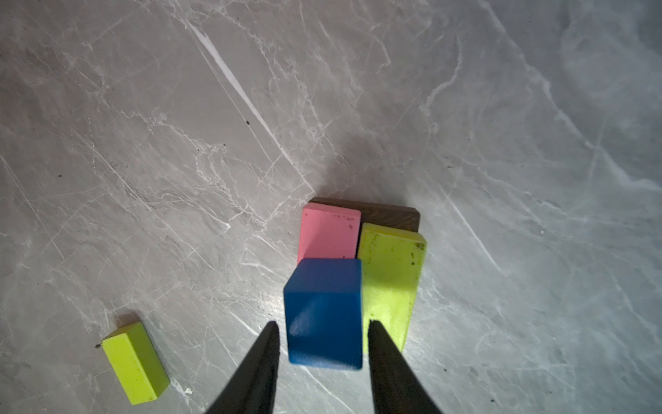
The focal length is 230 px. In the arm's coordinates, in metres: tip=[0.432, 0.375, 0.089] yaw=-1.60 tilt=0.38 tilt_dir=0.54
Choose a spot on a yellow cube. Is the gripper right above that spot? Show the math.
Yellow cube: at (129, 351)
Spot straight below the gripper: (321, 333)
Error right in the picture ~ -0.173 m
Error up in the picture ~ -0.080 m
Picture right, in the arm's axes = (cos(yaw), sin(yaw)) = (cos(-1.60), sin(-1.60)) = (-0.029, -1.000)
Picture up, in the arm's axes = (-sin(yaw), cos(yaw)) = (1.000, -0.029)
Move = error right * picture right + error up * picture up = -0.173 * (-0.029, -1.000) + (-0.080) * (1.000, -0.029) = (-0.075, 0.175) m
Goal = tip + move = (0.432, 0.375) + (-0.075, 0.175) = (0.357, 0.550) m
Length of the move = sqrt((-0.075)**2 + 0.175**2) = 0.190 m
Lined up (within 0.02 m)? 0.190 >= 0.02, so no
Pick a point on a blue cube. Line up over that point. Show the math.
Blue cube: at (322, 286)
Spot straight below the gripper: (321, 333)
Error right in the picture ~ 0.000 m
Error up in the picture ~ 0.020 m
Picture right, in the arm's axes = (cos(yaw), sin(yaw)) = (cos(-1.60), sin(-1.60)) = (-0.029, -1.000)
Picture up, in the arm's axes = (-sin(yaw), cos(yaw)) = (1.000, -0.029)
Move = error right * picture right + error up * picture up = 0.000 * (-0.029, -1.000) + 0.020 * (1.000, -0.029) = (0.020, -0.001) m
Goal = tip + move = (0.432, 0.375) + (0.020, -0.001) = (0.452, 0.374) m
Length of the move = sqrt(0.020**2 + (-0.001)**2) = 0.02002 m
Lined up before moving (within 0.02 m)? 0.02002 >= 0.02, so no
